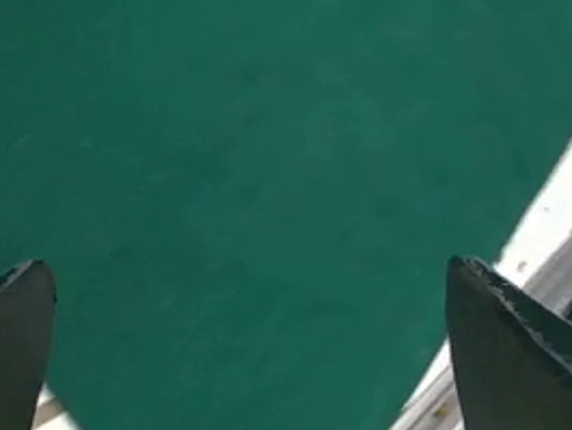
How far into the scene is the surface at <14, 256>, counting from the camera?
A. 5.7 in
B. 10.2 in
B.
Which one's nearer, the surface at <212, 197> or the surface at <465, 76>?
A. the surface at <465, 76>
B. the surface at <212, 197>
B.
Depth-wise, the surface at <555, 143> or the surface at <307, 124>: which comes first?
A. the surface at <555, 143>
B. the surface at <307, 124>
B.
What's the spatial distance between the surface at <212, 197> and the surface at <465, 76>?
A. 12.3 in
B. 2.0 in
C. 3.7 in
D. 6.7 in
D.
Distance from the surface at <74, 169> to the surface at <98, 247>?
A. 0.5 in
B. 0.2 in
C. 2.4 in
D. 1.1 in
D.
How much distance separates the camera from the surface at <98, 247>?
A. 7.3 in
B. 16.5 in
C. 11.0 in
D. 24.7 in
C.
